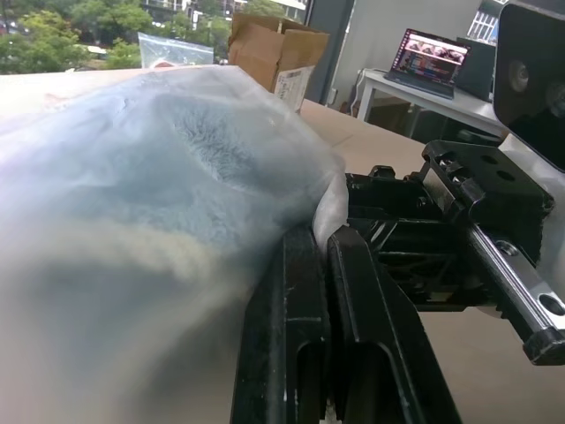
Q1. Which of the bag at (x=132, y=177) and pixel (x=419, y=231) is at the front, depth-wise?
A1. The bag at (x=132, y=177).

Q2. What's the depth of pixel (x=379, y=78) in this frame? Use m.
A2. Around 0.983m.

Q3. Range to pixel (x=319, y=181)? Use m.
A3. Around 0.092m.

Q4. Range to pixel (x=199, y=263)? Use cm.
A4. Around 7.6cm.

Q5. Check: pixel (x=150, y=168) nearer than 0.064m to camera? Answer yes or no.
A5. No.

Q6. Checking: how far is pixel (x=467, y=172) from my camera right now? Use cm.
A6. Around 11.2cm.

